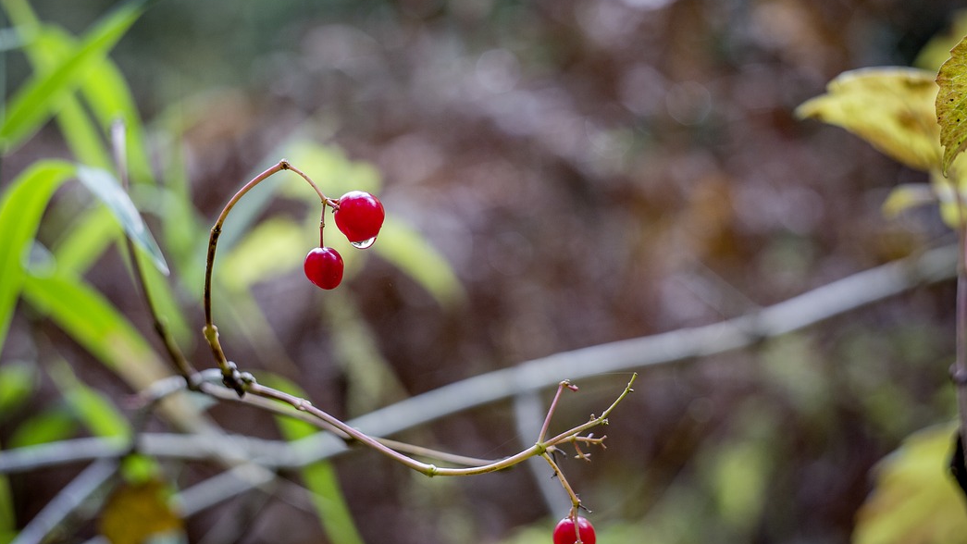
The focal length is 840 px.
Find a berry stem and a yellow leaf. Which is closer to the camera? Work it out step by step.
Berry stem: at (414, 462), depth ≈ 13.6 cm
Yellow leaf: at (885, 111), depth ≈ 18.1 cm
Comparison: 13.6 < 18.1
Closer to the camera: berry stem
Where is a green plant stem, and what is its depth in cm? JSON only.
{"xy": [215, 241], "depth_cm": 13.9}
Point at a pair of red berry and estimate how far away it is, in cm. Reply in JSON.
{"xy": [355, 229], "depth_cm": 13.6}
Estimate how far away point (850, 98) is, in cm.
17.7
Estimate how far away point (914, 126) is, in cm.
18.2
